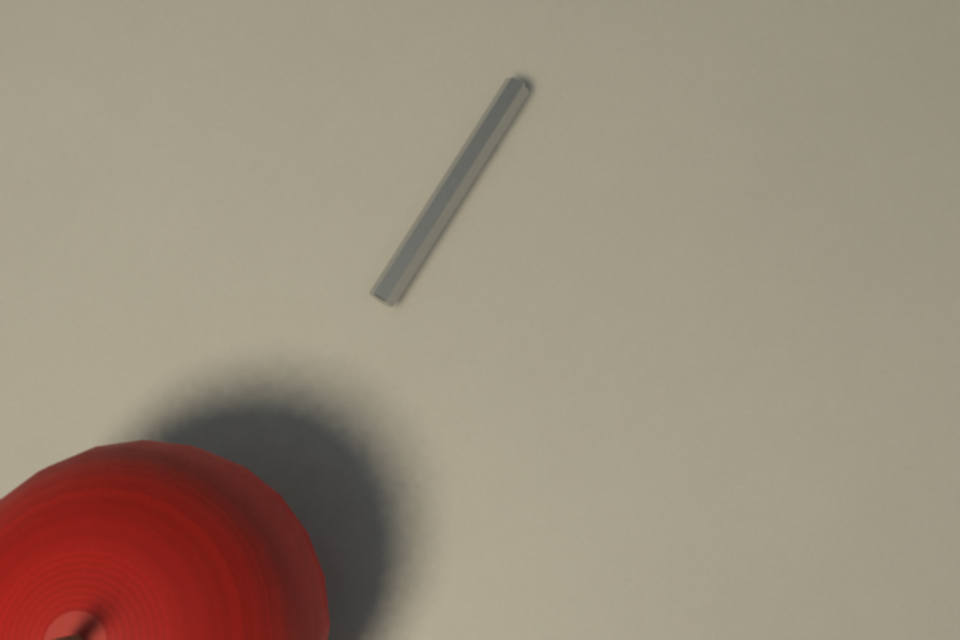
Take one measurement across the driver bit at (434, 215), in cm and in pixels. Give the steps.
Real size ≈ 5.4 cm
Edges: (380, 301), (520, 81)
Size in the image = √((520 - 380)² + (301 - 81)²) = 261 px
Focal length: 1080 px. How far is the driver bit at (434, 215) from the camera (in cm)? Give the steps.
Depth = focal length × real size / size in the image = 1080 × 5.4 / 261 = 22.3 cm
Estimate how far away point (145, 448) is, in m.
0.17
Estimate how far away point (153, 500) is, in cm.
16.3
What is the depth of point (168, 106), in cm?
22.9
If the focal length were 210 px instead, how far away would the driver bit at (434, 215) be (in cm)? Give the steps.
Depth = focal length × real size / size in the image = 210 × 5.4 / 261 = 4.3 cm
